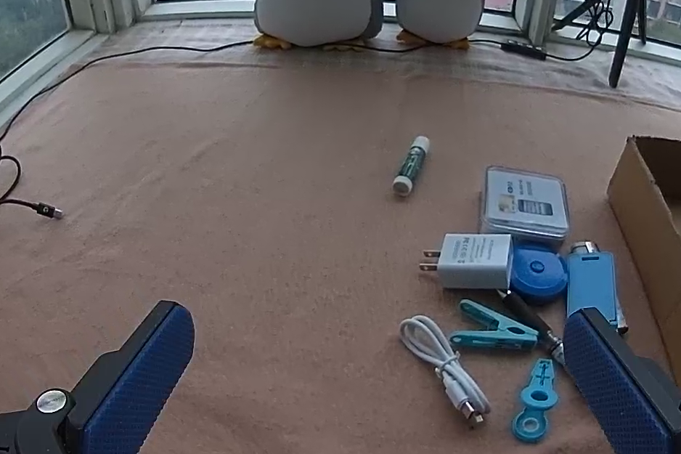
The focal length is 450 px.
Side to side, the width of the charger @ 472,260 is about 3.8 cm.
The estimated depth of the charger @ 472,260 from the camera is 28.5 cm.
